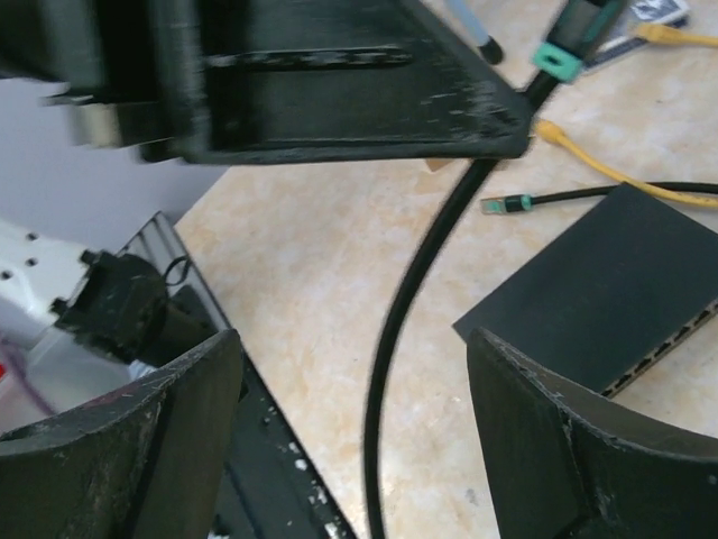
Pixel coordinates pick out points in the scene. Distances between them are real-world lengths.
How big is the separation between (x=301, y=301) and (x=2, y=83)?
44.6cm

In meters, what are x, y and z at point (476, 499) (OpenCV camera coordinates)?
(0.074, 0.145, 0.303)

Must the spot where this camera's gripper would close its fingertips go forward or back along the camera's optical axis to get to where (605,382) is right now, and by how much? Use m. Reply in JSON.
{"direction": "forward", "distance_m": 0.127}

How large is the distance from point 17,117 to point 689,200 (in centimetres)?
70.9

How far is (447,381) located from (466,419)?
1.28 inches

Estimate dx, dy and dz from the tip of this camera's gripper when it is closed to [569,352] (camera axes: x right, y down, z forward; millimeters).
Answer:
(131, 29, 146)

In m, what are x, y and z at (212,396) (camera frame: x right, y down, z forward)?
(-0.036, 0.031, 0.118)

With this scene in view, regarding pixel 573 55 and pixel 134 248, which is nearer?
pixel 573 55

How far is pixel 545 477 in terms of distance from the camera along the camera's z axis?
8.7 cm

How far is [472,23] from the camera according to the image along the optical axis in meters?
0.483

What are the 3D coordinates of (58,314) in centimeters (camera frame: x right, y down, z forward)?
(-24.3, 3.7, 39.4)

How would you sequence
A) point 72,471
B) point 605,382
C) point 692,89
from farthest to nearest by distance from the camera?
point 692,89 → point 605,382 → point 72,471

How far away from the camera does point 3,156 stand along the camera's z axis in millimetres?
605

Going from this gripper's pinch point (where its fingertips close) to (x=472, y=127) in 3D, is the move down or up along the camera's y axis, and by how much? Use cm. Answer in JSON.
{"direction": "up", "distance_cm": 5.6}

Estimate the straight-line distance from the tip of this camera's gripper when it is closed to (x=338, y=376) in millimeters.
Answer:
270

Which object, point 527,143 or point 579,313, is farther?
point 579,313

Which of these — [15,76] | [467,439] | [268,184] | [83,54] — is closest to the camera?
[83,54]

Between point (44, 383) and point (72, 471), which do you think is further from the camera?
point (44, 383)

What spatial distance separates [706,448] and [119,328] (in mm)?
430

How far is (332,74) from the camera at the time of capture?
11.7 cm

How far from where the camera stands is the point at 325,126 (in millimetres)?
121

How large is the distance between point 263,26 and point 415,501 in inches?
11.94

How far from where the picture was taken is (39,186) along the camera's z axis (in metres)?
0.642

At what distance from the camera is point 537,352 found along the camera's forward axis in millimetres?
305

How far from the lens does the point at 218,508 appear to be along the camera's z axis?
1.308 ft

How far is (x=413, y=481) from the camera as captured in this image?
33.1 cm

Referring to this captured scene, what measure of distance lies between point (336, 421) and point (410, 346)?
85 millimetres
